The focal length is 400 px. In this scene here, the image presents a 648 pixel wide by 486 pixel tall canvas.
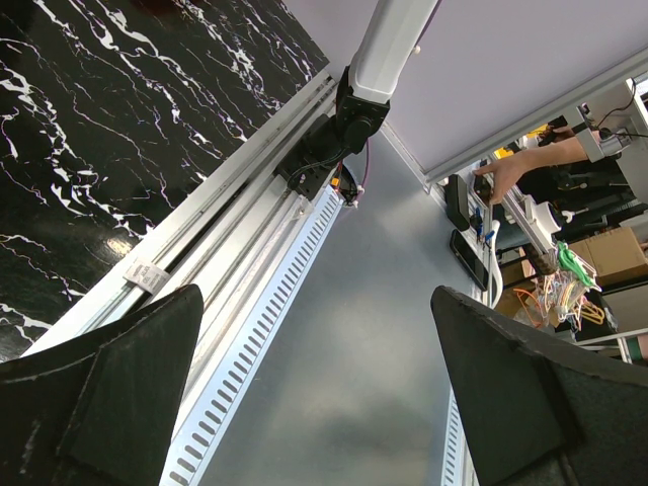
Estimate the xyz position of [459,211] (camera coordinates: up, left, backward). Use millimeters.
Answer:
(82, -309, -911)

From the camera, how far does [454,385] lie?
12.9cm

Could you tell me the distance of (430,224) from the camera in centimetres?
83.9

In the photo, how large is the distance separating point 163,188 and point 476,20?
0.636 m

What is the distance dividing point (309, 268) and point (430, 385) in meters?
0.281

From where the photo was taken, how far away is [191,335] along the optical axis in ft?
0.447

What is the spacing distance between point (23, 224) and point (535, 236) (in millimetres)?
1430

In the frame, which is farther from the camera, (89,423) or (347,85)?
(347,85)

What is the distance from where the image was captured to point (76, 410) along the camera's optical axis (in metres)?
0.073

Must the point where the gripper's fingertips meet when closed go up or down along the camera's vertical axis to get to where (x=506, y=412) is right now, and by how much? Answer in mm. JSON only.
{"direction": "down", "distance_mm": 20}

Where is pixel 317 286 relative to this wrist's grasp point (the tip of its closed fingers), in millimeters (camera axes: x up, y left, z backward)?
(-33, 9, -372)

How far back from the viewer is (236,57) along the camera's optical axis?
0.590 metres

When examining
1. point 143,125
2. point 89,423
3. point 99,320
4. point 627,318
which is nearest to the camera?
point 89,423

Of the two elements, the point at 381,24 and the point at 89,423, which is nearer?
the point at 89,423

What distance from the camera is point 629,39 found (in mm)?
655

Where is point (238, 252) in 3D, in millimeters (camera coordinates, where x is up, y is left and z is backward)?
(-7, 99, -451)

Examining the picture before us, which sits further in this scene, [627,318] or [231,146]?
[627,318]

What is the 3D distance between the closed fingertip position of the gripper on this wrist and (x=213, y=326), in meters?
0.274

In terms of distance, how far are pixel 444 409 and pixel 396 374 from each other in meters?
0.125

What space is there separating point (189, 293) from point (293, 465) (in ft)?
1.085

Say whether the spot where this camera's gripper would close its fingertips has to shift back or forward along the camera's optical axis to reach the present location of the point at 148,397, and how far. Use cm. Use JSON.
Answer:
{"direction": "back", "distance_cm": 4.7}

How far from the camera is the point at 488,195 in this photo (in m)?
1.176

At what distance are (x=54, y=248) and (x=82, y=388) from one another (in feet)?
0.994

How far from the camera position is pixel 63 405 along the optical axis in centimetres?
6.9

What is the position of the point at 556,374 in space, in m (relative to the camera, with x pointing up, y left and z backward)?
(-0.024, -0.044, -0.074)

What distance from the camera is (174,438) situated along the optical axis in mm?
328

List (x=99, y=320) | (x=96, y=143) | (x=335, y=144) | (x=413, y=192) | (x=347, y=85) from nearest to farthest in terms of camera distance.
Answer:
(x=99, y=320) < (x=96, y=143) < (x=347, y=85) < (x=335, y=144) < (x=413, y=192)
